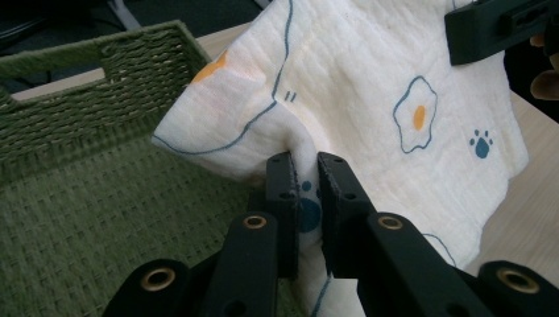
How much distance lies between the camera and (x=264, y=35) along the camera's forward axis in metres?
0.097

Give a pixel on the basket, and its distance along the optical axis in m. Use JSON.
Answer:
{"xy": [79, 198], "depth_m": 0.295}

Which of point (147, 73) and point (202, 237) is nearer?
point (202, 237)

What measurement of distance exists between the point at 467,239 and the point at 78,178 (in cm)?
35.1

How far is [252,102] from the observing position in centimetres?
9.4

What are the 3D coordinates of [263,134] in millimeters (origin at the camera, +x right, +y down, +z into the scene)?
(-5, -8, 95)

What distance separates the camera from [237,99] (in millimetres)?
93

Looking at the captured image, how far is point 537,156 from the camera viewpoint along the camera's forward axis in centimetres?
43.8

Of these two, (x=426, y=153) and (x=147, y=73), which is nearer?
(x=426, y=153)

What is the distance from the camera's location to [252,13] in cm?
170.7

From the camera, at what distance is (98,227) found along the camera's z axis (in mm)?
283

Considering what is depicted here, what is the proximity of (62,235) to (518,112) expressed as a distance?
67.4 centimetres

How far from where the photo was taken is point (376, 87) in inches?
4.28

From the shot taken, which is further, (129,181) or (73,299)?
(129,181)

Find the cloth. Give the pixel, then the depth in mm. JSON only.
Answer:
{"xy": [368, 99], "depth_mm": 107}

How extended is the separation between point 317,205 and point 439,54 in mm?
86

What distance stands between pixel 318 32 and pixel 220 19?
1.746 metres

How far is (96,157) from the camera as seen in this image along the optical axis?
0.322 meters

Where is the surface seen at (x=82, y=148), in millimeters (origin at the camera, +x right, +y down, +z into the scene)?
(-226, -12, 326)
